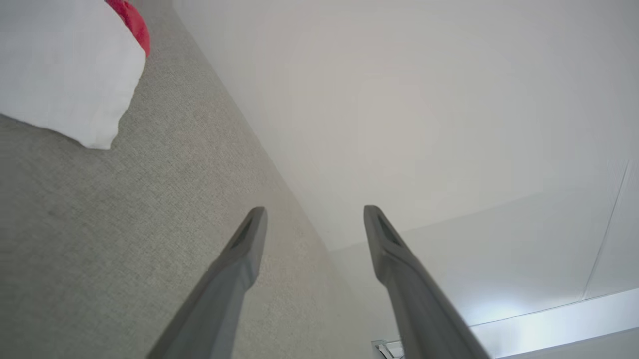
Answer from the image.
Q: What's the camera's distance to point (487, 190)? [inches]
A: 25.0
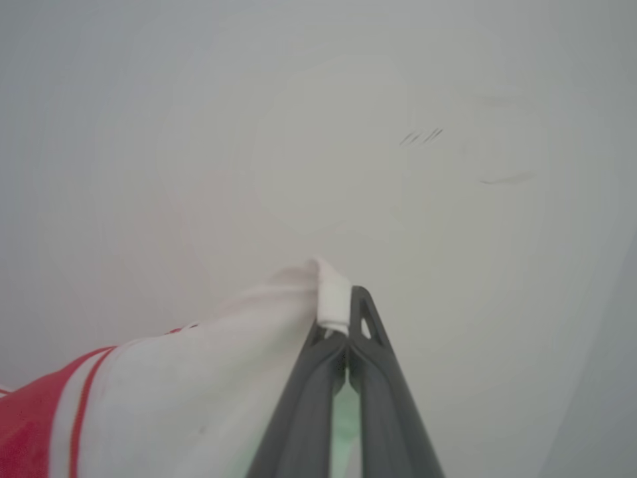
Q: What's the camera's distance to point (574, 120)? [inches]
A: 12.0
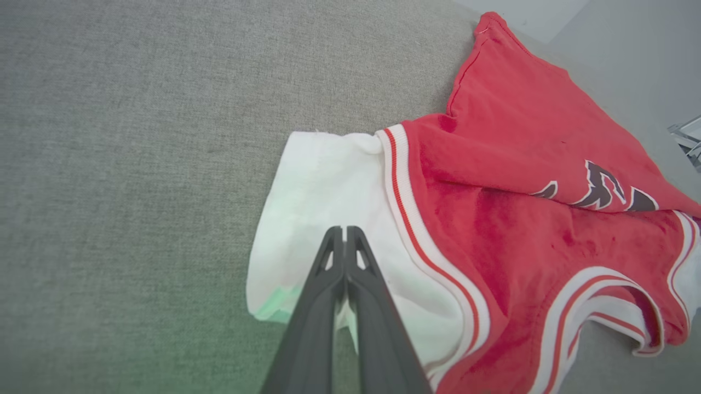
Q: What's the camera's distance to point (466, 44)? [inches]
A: 9.2
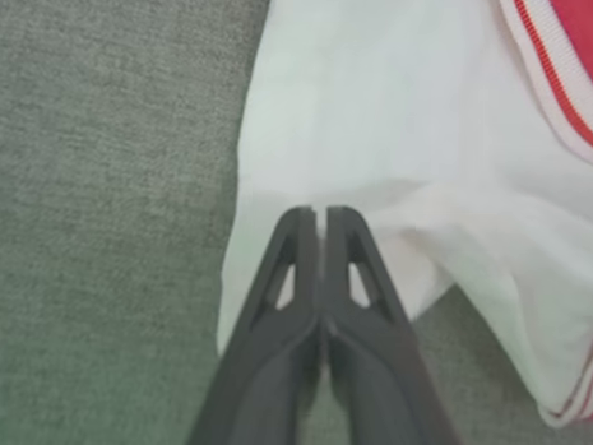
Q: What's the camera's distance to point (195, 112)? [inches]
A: 5.2
